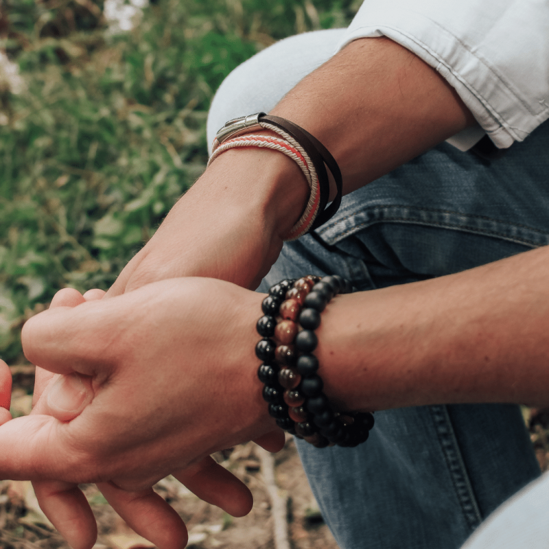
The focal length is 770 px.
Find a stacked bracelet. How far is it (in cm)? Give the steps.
Location: (302, 363)
Edges: (285, 281), (320, 447)
Span in pixels = √((320 − 285)² + (447 − 281)²) = 170 px
Actual span ≈ 6.4 cm
Depth = focal length × actual span ÷ span in pixels = 770 × 6.4 ÷ 170 = 29.0 cm
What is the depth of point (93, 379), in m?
0.308
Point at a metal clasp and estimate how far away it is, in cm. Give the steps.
Location: (238, 126)
Edges: (215, 137), (264, 113)
Span in pixels = √((264 − 215)² + (137 − 113)²) = 55 px
Actual span ≈ 2.5 cm
Depth = focal length × actual span ÷ span in pixels = 770 × 2.5 ÷ 55 = 35.0 cm
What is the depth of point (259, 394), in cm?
29.9
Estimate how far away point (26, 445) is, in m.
0.314
